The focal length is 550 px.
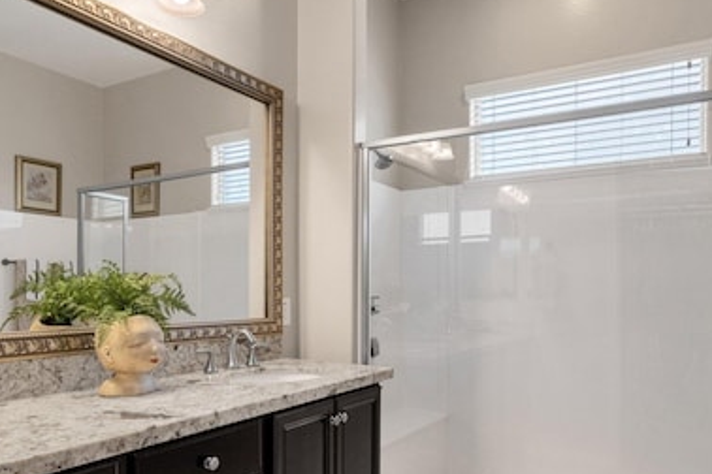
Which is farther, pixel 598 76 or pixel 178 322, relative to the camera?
pixel 598 76

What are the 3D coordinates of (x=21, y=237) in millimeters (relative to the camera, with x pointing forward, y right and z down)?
(1505, -910, 9)

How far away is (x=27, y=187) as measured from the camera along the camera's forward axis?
1536 mm

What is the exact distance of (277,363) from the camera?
2.19 meters

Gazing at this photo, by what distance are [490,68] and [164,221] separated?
2.14 metres

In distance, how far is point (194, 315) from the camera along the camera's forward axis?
6.40 feet

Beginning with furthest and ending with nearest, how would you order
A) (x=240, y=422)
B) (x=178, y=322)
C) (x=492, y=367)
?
(x=492, y=367)
(x=178, y=322)
(x=240, y=422)

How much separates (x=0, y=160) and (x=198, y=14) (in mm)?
870

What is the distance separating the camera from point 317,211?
2454 mm

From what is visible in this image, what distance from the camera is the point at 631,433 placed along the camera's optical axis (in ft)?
8.17

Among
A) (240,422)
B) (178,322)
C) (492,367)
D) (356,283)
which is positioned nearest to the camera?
(240,422)

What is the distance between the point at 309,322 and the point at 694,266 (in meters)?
1.67

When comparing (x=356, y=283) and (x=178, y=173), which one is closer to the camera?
(x=178, y=173)

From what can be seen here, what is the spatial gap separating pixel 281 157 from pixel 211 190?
1.38 ft

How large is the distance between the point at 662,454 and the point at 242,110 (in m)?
2.39

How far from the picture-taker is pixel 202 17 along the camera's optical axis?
2.08 m

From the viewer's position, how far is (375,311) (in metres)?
2.55

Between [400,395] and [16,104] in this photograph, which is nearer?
[16,104]

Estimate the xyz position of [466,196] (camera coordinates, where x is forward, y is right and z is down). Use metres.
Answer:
(2.90, 0.58, -0.20)

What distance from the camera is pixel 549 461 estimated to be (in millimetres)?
2648

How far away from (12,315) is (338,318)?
125 centimetres

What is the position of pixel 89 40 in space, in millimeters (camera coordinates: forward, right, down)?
(1716, -803, -585)

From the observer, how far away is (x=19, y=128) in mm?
1535
